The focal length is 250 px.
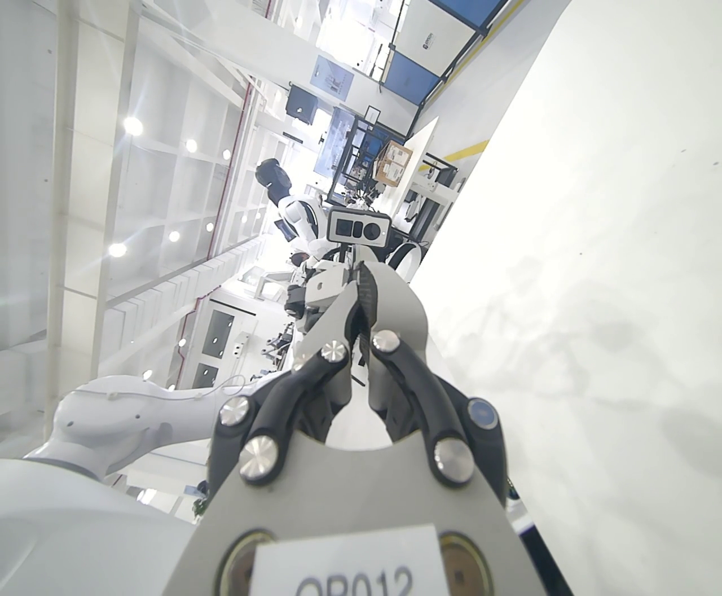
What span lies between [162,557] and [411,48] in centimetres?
481.7

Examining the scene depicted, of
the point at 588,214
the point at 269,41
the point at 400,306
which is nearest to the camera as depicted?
the point at 400,306

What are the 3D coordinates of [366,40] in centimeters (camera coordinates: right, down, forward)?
(-21.2, -390.5, 411.4)

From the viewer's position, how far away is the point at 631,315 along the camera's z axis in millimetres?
180

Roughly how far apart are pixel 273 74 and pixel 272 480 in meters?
4.654

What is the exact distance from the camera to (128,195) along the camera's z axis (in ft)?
10.601

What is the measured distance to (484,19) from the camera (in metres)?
2.564

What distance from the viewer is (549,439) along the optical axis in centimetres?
20.3

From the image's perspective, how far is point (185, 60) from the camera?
129.68 inches

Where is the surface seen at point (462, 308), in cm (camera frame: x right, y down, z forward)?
(12.1, 4.2, 36.7)

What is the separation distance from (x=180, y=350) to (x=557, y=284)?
19.992 feet

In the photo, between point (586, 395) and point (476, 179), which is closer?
point (586, 395)

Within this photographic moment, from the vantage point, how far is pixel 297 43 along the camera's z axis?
11.161ft

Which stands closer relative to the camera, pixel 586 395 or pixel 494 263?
pixel 586 395

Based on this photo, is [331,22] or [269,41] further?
[331,22]

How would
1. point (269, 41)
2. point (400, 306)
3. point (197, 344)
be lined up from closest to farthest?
point (400, 306) < point (269, 41) < point (197, 344)

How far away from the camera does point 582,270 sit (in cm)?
22.3

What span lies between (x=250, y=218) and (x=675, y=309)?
20.212 ft

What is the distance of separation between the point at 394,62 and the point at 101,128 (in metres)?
3.741

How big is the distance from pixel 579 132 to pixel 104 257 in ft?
14.365

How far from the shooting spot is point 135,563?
23.2 centimetres

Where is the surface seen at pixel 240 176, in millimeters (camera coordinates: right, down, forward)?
(-2585, -1910, 4666)

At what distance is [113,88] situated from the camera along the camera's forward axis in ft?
8.275
